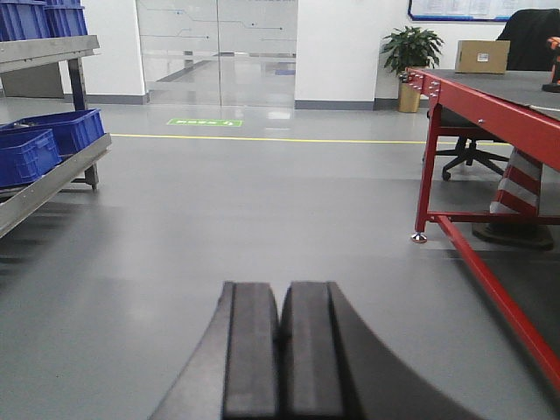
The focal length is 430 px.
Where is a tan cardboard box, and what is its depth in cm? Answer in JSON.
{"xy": [477, 56], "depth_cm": 210.4}
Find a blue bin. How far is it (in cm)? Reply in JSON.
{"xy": [28, 153], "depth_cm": 181.9}
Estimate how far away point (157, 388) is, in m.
1.272
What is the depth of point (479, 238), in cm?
216.7
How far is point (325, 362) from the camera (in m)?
0.088
